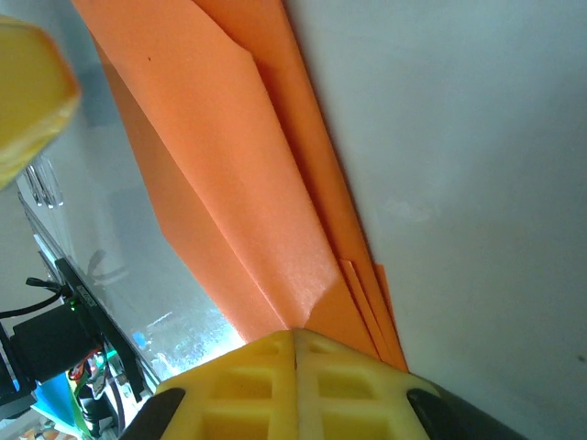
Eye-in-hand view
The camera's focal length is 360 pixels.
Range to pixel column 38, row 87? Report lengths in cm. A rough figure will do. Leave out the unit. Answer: 8
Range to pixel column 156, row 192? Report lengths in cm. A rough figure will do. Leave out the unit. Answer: 13
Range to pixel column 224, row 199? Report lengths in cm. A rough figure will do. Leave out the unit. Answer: 9
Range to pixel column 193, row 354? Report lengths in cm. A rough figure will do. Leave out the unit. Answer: 17
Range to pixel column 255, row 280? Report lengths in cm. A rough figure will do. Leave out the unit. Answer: 9
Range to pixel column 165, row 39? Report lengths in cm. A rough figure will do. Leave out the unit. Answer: 8
